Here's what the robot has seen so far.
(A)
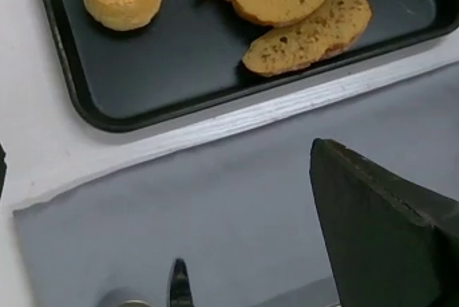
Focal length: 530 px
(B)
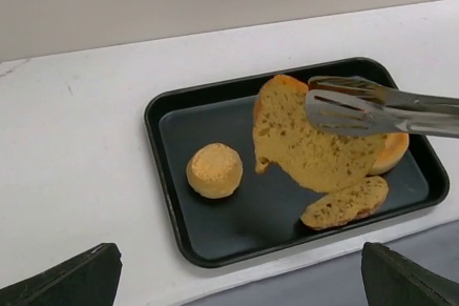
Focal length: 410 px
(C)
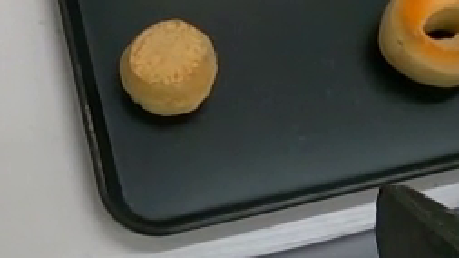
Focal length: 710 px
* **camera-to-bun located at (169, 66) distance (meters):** 0.463
